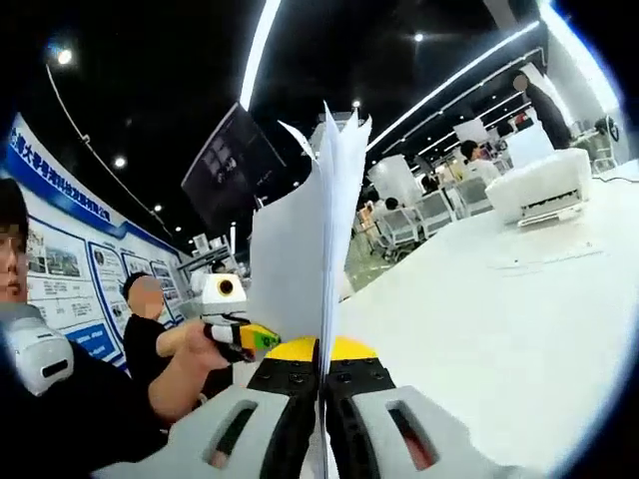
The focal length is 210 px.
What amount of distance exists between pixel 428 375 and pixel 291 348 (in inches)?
9.04

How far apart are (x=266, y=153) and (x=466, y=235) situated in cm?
80.3

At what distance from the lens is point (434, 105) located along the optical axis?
3.51 m

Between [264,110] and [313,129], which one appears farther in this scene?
[313,129]

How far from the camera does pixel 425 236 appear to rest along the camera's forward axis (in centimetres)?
254.7

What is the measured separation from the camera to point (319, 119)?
2.75 meters

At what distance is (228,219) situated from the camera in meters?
0.90

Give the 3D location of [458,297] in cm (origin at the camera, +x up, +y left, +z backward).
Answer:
(-11.0, -27.6, -34.3)

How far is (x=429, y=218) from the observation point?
8.032 ft

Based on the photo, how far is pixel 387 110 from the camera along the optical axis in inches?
131.14

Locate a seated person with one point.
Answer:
[145,329]

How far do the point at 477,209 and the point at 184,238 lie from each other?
6006 mm

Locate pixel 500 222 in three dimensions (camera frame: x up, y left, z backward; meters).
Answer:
(0.074, -0.649, -0.546)

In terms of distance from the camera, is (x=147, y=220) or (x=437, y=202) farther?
(x=147, y=220)

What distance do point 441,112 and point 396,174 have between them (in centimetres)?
243.2

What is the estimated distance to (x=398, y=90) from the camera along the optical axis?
277.8 centimetres

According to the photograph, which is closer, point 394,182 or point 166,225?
point 166,225

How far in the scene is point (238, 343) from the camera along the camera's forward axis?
21.3 centimetres
